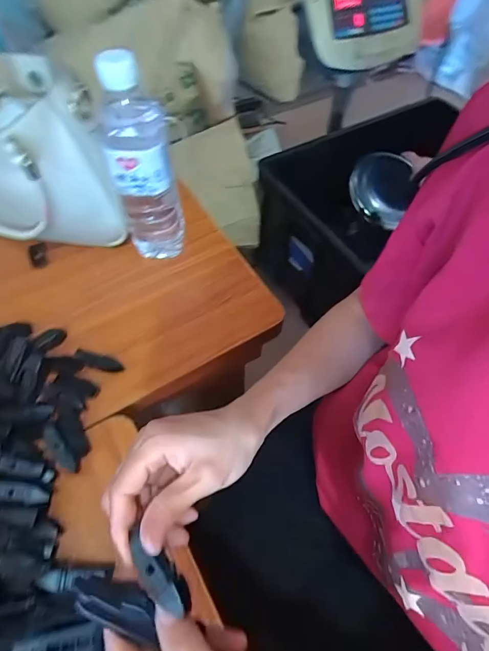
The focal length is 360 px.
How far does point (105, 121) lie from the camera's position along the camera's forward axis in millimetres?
355

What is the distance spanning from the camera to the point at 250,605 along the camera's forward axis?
34.8 cm

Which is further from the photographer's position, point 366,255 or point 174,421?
point 366,255

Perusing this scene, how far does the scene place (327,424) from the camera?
1.167ft

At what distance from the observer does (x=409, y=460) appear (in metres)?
0.194

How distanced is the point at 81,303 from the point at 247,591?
0.356m

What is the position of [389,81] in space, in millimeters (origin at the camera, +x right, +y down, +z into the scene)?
(639, -1080, 1594)

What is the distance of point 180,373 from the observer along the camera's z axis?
38.2cm

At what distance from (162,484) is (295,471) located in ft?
0.669

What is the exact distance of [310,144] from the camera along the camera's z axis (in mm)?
853

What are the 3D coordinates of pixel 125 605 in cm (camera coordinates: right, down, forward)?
(-6.3, 14.8, 19.1)

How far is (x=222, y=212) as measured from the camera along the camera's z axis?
1.042 metres

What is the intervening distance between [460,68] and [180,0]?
1418mm

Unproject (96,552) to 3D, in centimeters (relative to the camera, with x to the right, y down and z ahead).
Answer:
(-12.2, 18.7, 29.7)

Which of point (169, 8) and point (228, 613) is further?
point (169, 8)

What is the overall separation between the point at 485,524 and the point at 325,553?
0.257 m

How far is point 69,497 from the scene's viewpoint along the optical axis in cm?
32.0

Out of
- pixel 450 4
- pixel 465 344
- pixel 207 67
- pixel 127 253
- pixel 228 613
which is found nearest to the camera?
pixel 465 344

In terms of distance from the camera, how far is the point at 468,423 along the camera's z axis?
0.515 ft

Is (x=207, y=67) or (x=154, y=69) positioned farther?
(x=207, y=67)

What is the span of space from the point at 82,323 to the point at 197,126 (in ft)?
2.858

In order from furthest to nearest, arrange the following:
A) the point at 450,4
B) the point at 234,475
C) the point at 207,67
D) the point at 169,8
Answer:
1. the point at 450,4
2. the point at 207,67
3. the point at 169,8
4. the point at 234,475

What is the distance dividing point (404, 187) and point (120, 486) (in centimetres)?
94.7
